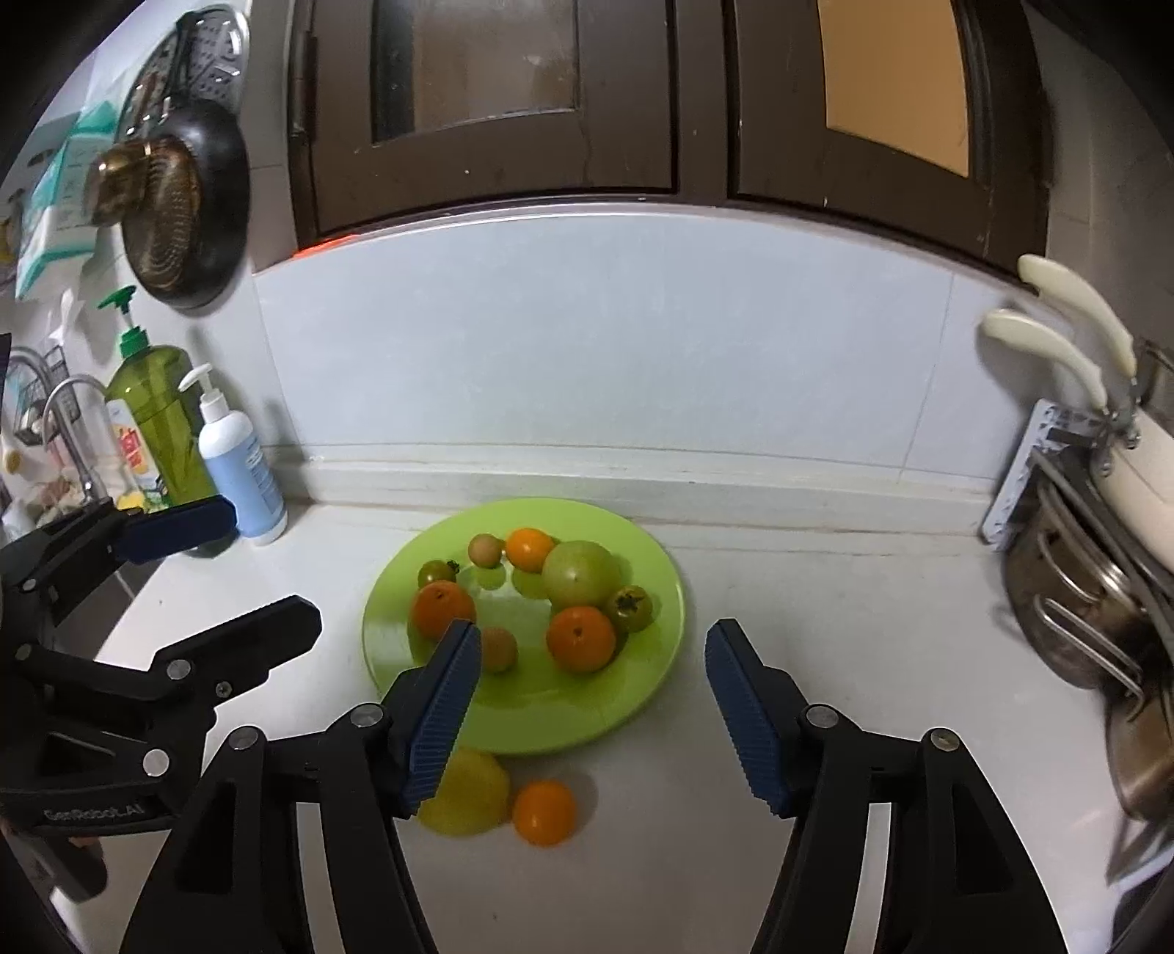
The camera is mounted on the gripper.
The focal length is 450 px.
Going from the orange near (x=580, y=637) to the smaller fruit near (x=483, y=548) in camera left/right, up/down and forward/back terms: 7 cm left, 4 cm up and 8 cm forward.
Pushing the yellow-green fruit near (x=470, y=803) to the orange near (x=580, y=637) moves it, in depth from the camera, farther
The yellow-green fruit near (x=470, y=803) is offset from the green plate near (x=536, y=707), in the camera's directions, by 2 cm left, 2 cm down and 7 cm back.
